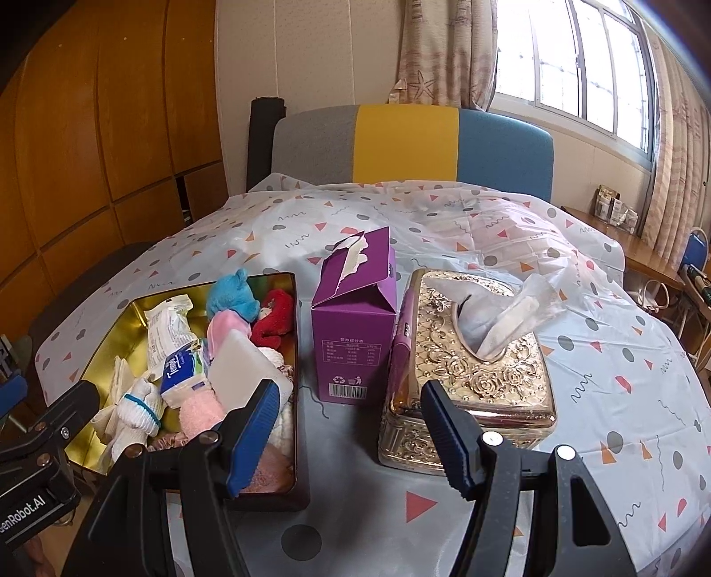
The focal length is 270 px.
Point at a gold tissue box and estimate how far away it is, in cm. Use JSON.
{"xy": [507, 393], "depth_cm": 14.3}
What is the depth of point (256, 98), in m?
0.966
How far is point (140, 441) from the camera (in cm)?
17.9
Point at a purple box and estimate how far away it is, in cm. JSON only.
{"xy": [354, 309], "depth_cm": 18.5}
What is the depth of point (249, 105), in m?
1.088
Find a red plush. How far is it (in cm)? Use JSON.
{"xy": [267, 331], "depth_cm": 29.6}
